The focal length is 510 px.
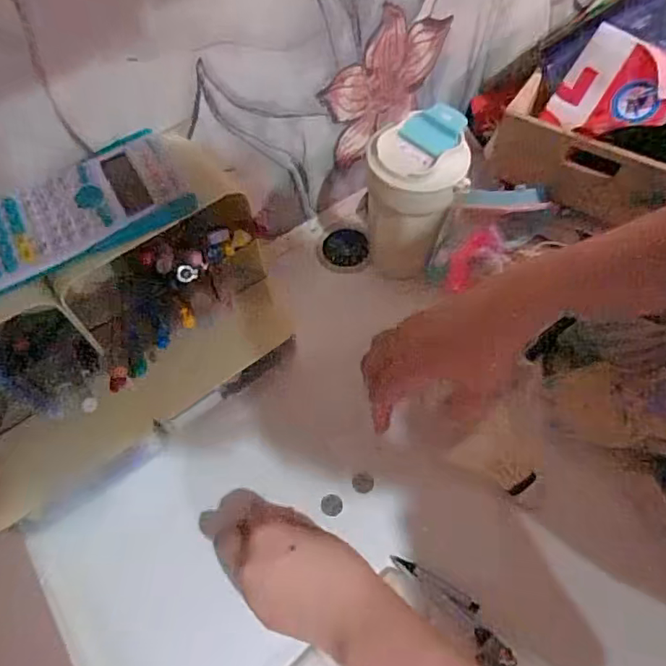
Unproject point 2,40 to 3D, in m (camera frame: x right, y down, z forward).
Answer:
(-0.198, -0.175, 0.301)

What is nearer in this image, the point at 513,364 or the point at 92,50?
the point at 92,50

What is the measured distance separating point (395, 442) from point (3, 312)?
1.088 feet

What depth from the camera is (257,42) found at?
399 mm

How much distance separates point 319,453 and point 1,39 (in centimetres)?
37.9

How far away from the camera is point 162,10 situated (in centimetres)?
34.1

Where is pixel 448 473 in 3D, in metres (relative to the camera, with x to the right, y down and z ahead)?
(0.104, 0.127, 0.464)

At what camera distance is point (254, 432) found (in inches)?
18.17

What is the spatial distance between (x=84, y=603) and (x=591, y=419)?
0.46 m

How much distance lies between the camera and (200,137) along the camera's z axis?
423 millimetres

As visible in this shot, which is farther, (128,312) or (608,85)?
(608,85)

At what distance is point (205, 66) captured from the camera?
0.39 m

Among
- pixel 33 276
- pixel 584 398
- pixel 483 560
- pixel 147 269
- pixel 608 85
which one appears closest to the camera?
pixel 33 276

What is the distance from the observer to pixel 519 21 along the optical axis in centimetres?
59.0

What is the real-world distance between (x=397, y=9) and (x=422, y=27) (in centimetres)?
4.5

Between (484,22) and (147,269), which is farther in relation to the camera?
(484,22)

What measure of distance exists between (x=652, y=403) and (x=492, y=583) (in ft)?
0.69

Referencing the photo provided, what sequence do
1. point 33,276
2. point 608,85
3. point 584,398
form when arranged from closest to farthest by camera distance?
point 33,276, point 584,398, point 608,85

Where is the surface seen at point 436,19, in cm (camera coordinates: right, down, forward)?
(9.8, -30.0, 50.1)

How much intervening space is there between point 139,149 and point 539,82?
0.42m

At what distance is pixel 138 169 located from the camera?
34.4cm

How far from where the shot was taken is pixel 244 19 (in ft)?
1.25

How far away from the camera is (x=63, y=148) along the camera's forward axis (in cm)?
35.9
